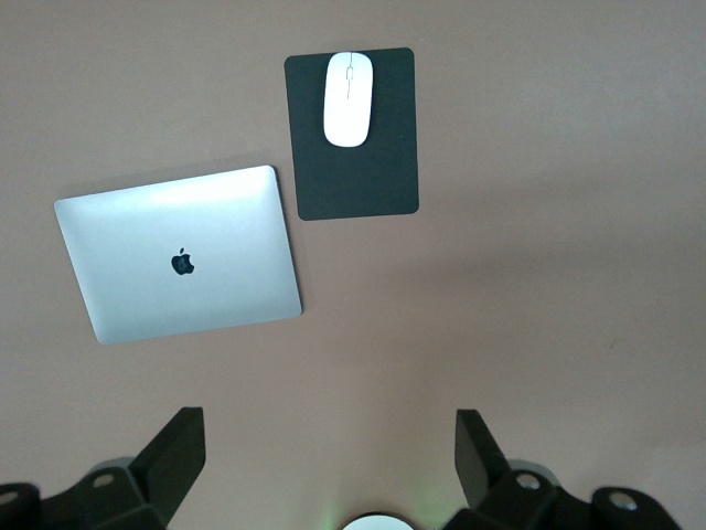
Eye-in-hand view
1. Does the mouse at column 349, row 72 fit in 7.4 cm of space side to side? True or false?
true
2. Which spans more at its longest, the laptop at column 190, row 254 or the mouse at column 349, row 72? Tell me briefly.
Probably the laptop.
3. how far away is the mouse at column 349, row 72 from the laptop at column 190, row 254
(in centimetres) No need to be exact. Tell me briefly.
Estimated: 32 cm.
